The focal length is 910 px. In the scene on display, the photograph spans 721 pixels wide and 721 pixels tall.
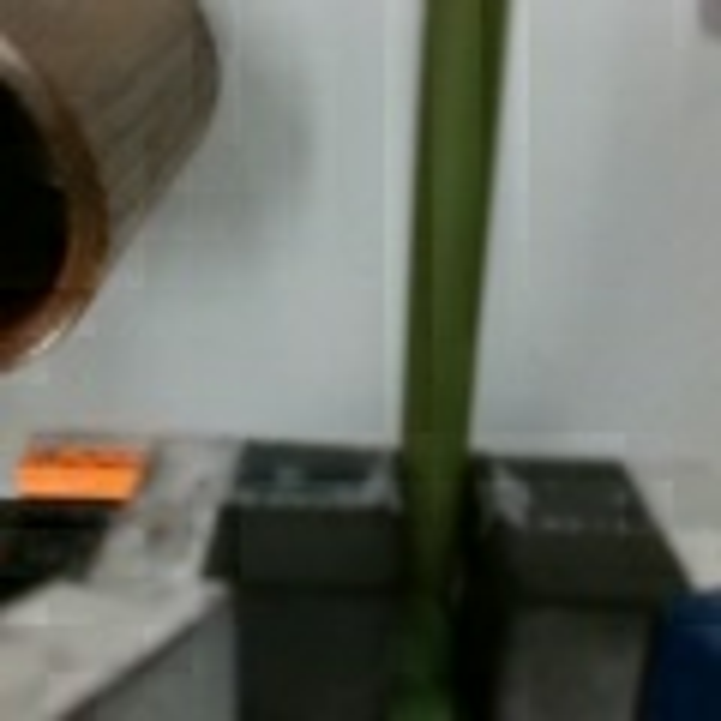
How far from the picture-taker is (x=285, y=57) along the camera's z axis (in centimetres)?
32.0

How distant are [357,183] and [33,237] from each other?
0.119 m

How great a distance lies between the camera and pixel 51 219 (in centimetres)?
29.5

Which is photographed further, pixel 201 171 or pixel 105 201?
pixel 201 171

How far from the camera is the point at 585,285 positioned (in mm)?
358

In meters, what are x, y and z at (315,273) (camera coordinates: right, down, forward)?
(-0.029, -0.046, 0.358)

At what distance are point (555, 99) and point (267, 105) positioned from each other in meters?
0.103

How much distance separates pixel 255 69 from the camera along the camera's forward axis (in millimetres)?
322

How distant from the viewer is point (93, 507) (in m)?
0.398

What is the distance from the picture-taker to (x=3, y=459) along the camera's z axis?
40.7cm

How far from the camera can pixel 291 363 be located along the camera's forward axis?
37.8 centimetres

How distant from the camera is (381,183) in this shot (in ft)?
1.116

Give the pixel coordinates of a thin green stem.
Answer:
[447, 273]

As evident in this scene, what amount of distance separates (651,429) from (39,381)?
0.260 m

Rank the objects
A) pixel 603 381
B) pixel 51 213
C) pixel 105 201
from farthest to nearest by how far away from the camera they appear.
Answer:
1. pixel 603 381
2. pixel 51 213
3. pixel 105 201

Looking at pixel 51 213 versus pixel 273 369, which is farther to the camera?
pixel 273 369

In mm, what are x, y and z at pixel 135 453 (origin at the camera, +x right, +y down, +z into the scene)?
(-112, 29, 403)

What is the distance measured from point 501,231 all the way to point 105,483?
20.0cm
